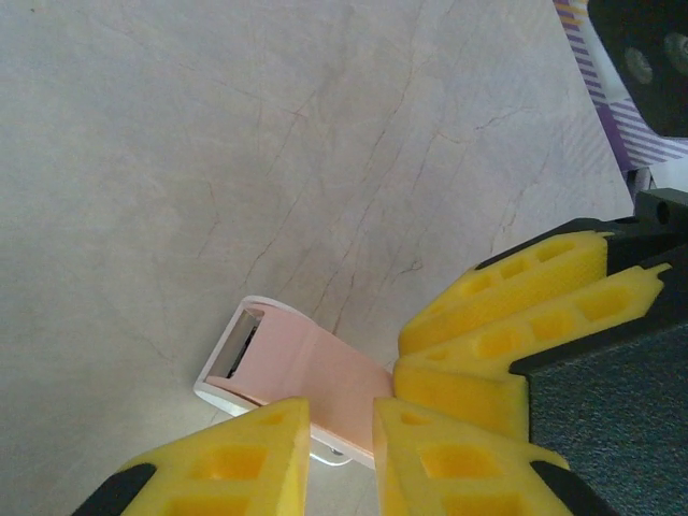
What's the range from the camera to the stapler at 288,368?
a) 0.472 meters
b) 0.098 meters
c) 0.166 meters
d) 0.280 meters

b

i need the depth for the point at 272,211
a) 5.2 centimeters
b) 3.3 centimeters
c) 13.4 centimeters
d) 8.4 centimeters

c

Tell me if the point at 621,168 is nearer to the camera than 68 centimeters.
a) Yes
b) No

a

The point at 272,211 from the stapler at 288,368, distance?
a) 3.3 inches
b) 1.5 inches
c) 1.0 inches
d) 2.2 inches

d

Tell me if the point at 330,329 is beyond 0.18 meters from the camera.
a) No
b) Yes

a

